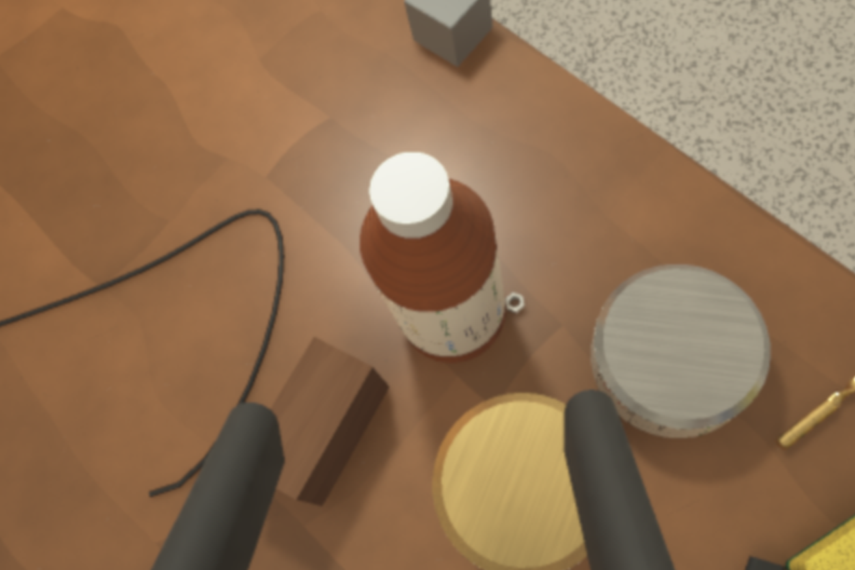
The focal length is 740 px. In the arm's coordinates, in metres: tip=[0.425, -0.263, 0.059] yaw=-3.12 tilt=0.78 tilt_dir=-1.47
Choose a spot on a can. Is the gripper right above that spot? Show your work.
Can: at (509, 488)
Spot straight below the gripper: (473, 486)
Gap right in the image: about 0.013 m
Gap up in the image: about -0.001 m
Image right, in the arm's axes = (cos(yaw), sin(yaw)) = (cos(-3.12), sin(-3.12)) = (-1.000, -0.022)
Image up, in the arm's axes = (-sin(yaw), cos(yaw)) = (0.022, -1.000)
Move = gap right * image right + gap up * image up = 0.013 * (-1.000, -0.022) + (-0.001) * (0.022, -1.000) = (-0.013, 0.001) m
Goal = tip + move = (0.425, -0.263) + (-0.013, 0.001) = (0.412, -0.262) m
Distance to move = sqrt((-0.013)^2 + 0.001^2) = 0.013 m
Lined up (within 0.02 m)? 0.013 < 0.02, so yes
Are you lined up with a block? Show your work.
Block: at (323, 418)
Spot straight below the gripper: (473, 486)
Gap right in the image: about -0.077 m
Gap up in the image: about 0.044 m
Image right, in the arm's axes = (cos(yaw), sin(yaw)) = (cos(-3.12), sin(-3.12)) = (-1.000, -0.022)
Image up, in the arm's axes = (-sin(yaw), cos(yaw)) = (0.022, -1.000)
Move = gap right * image right + gap up * image up = -0.077 * (-1.000, -0.022) + 0.044 * (0.022, -1.000) = (0.078, -0.042) m
Goal = tip + move = (0.425, -0.263) + (0.078, -0.042) = (0.503, -0.305) m
Distance to move = sqrt(0.078^2 + (-0.042)^2) = 0.089 m
Lined up (within 0.02 m)? 0.089 >= 0.02, so no
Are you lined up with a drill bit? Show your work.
Drill bit: at (833, 403)
Spot straight below the gripper: (473, 486)
Gap right in the image: about 0.175 m
Gap up in the image: about 0.043 m
Image right, in the arm's axes = (cos(yaw), sin(yaw)) = (cos(-3.12), sin(-3.12)) = (-1.000, -0.022)
Image up, in the arm's axes = (-sin(yaw), cos(yaw)) = (0.022, -1.000)
Move = gap right * image right + gap up * image up = 0.175 * (-1.000, -0.022) + 0.043 * (0.022, -1.000) = (-0.174, -0.047) m
Goal = tip + move = (0.425, -0.263) + (-0.174, -0.047) = (0.251, -0.310) m
Distance to move = sqrt((-0.174)^2 + (-0.047)^2) = 0.180 m
Lined up (within 0.02 m)? 0.180 >= 0.02, so no
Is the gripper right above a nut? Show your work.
Nut: at (515, 297)
Spot straight below the gripper: (473, 486)
Gap right in the image: about 0.018 m
Gap up in the image: about 0.114 m
Image right, in the arm's axes = (cos(yaw), sin(yaw)) = (cos(-3.12), sin(-3.12)) = (-1.000, -0.022)
Image up, in the arm's axes = (-sin(yaw), cos(yaw)) = (0.022, -1.000)
Move = gap right * image right + gap up * image up = 0.018 * (-1.000, -0.022) + 0.114 * (0.022, -1.000) = (-0.015, -0.114) m
Goal = tip + move = (0.425, -0.263) + (-0.015, -0.114) = (0.410, -0.377) m
Distance to move = sqrt((-0.015)^2 + (-0.114)^2) = 0.115 m
Lined up (within 0.02 m)? 0.115 >= 0.02, so no
